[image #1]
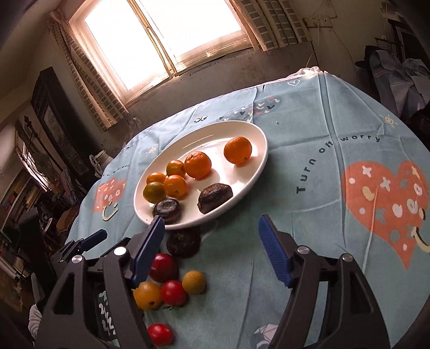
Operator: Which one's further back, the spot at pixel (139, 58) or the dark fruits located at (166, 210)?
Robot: The spot at pixel (139, 58).
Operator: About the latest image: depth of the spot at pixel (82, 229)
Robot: Approx. 327 millimetres.
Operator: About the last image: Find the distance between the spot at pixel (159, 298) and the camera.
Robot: Approx. 144 millimetres.
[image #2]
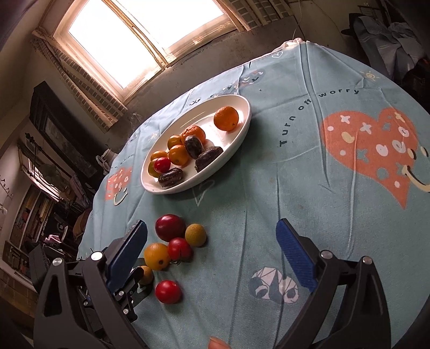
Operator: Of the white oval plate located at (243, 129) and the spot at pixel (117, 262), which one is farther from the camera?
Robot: The white oval plate located at (243, 129).
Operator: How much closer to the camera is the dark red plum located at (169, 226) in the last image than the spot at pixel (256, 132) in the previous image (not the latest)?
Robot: 66 millimetres.
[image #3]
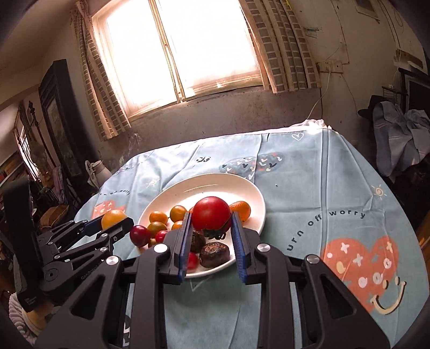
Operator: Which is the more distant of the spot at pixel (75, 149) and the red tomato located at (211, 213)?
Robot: The spot at pixel (75, 149).
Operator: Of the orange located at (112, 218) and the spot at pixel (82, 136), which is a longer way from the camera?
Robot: The spot at pixel (82, 136).
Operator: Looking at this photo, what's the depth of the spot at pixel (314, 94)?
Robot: Approx. 797 millimetres.
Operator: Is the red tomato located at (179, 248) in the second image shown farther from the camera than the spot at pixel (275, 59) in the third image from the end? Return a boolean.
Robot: False
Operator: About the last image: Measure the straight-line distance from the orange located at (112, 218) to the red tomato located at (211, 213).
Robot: Approx. 141 millimetres.
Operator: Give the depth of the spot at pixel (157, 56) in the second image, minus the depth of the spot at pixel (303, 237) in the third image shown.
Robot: 604 millimetres.
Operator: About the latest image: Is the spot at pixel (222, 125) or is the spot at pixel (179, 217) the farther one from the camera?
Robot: The spot at pixel (222, 125).
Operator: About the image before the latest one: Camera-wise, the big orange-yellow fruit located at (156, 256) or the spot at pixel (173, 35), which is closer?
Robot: The big orange-yellow fruit located at (156, 256).
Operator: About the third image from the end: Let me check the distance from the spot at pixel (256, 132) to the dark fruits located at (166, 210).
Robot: Approx. 189 millimetres.
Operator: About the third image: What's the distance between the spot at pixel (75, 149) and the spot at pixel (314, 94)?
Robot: Approx. 1982 millimetres.
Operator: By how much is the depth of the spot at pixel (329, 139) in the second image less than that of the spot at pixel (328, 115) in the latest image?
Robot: 679 millimetres.
